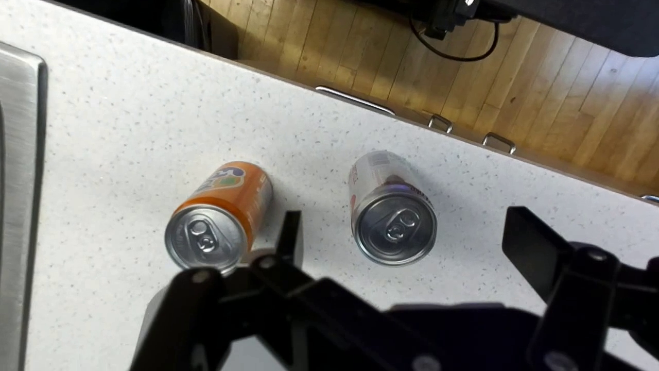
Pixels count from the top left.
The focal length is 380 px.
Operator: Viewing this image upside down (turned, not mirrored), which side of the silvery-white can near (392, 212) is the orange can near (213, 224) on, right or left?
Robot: right
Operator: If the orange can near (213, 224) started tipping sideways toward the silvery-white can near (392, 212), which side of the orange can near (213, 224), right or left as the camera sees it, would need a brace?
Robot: right
